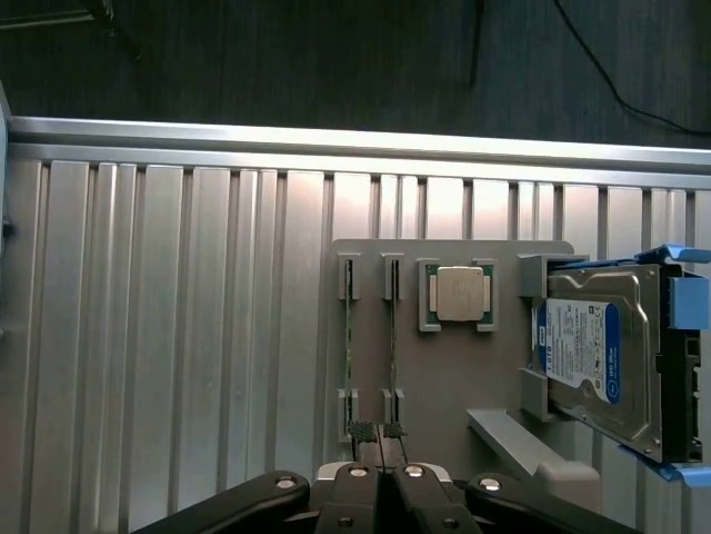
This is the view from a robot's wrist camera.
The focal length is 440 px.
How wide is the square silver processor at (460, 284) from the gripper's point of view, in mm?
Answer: Maybe 38 mm.
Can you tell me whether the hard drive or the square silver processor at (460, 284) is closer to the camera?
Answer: The hard drive.
